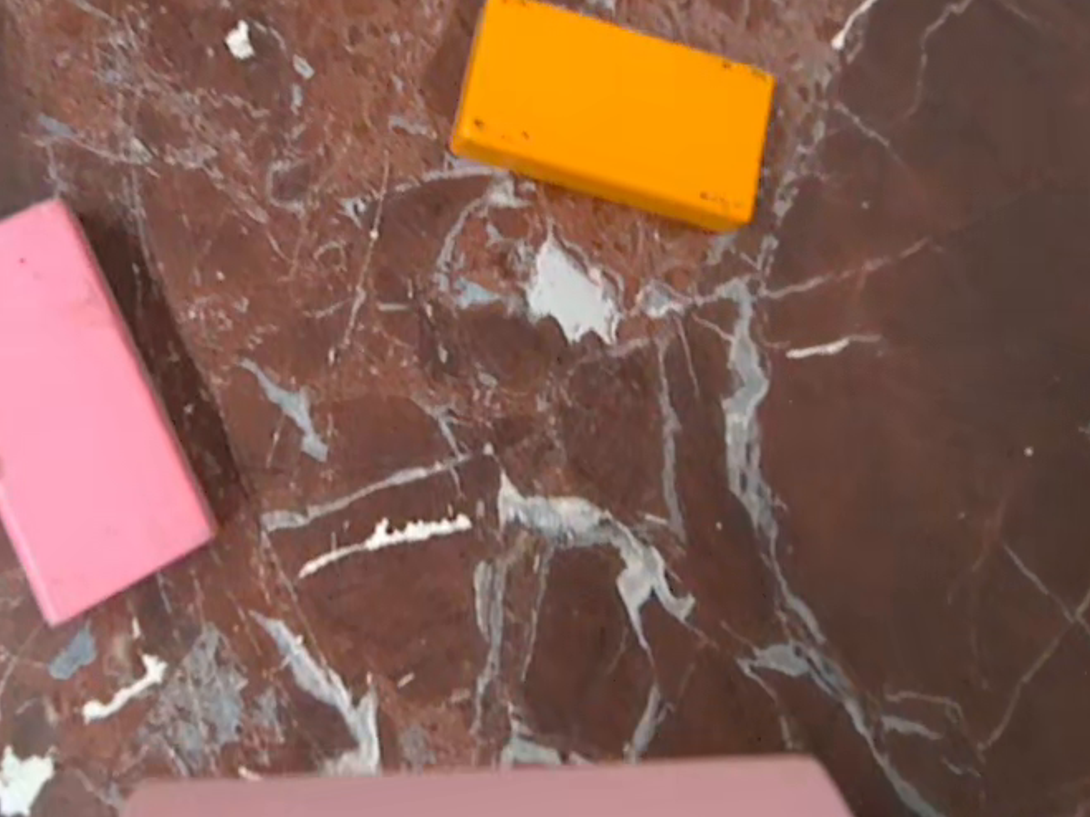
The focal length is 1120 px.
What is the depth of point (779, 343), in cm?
22.4
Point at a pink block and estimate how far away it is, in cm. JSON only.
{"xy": [103, 506], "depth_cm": 18.2}
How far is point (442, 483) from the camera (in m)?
0.207
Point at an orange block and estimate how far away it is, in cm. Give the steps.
Position in the image: (597, 106)
Edges: (468, 69), (761, 156)
Apparent span = sqrt((761 - 468)^2 + (156 - 69)^2) = 306 px
True span ≈ 5.8 cm
Depth = focal length * true span / apparent span = 1120 * 5.8 / 306 = 21.2 cm
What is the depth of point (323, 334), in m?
0.208
